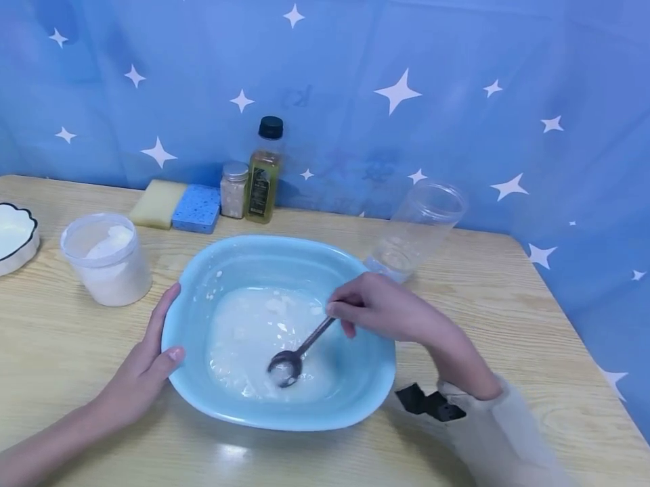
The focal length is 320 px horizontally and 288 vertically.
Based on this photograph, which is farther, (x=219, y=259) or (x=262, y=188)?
(x=262, y=188)

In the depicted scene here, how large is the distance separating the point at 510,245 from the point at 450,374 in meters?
0.460

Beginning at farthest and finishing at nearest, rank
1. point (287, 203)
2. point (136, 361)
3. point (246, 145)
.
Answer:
point (287, 203) → point (246, 145) → point (136, 361)

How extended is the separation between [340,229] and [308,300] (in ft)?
0.618

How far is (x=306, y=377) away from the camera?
38.2 centimetres

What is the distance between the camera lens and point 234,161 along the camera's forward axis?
50.3 cm

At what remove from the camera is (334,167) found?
54.1 cm

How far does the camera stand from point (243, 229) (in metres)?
0.540

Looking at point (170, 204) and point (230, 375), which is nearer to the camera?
point (230, 375)

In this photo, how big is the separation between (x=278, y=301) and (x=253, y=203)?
0.193 m

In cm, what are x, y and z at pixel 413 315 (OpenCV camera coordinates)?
(7.7, 7.1, 30.1)

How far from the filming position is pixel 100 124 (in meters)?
0.467

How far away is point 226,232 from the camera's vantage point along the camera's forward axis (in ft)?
1.728

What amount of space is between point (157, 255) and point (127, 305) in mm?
100

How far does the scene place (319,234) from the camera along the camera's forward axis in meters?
0.576

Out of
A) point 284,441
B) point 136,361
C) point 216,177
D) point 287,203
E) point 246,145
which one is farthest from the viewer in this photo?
point 287,203

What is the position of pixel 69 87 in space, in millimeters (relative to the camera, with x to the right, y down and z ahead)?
(-382, -262, 425)

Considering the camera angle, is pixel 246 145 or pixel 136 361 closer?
pixel 136 361

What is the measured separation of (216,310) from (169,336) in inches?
4.49

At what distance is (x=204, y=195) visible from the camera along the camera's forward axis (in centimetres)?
54.7

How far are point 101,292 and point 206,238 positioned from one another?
18.6 cm

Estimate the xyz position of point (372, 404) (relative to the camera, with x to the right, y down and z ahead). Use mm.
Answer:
(43, 166, 308)

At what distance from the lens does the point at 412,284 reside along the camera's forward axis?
21.70 inches
